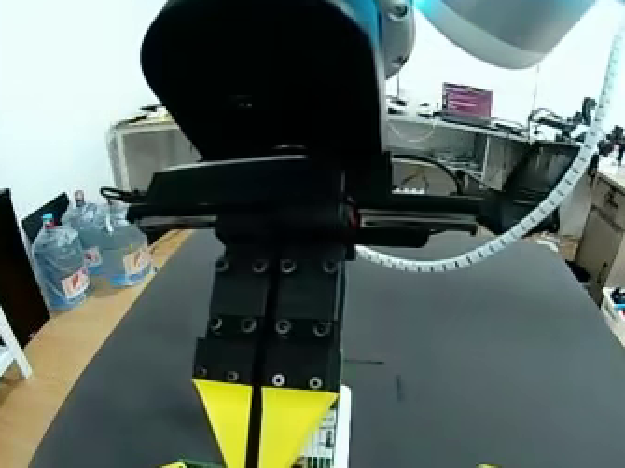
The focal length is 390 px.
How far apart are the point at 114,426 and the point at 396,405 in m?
0.277

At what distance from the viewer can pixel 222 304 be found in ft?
0.427

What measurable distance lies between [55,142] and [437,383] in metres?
2.466

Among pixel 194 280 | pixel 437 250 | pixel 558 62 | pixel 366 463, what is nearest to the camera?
pixel 366 463

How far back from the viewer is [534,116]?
220.8cm

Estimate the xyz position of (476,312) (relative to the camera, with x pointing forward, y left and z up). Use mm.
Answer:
(481, -218, -97)

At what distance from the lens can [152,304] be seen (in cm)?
49.4

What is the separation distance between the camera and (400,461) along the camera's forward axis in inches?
11.13

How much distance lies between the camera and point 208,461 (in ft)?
0.925

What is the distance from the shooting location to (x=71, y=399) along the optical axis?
1.093 ft

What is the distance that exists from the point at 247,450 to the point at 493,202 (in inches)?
73.75

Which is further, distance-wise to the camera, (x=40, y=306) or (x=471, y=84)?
(x=471, y=84)

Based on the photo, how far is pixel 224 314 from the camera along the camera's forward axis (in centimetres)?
12.8

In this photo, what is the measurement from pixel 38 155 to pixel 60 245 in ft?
2.253

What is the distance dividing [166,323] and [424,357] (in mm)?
312

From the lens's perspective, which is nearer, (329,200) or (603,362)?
(329,200)

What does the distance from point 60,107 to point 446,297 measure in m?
2.457

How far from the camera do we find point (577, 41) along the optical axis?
223.2 cm

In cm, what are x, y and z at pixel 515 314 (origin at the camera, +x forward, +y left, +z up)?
(47.7, -27.8, -9.8)

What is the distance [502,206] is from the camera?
172.2cm

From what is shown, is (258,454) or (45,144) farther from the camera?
(45,144)

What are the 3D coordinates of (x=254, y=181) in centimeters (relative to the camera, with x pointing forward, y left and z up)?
(13.8, 2.0, 1.9)

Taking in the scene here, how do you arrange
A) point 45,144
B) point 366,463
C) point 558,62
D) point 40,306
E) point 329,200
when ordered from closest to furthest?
point 329,200 → point 366,463 → point 40,306 → point 45,144 → point 558,62
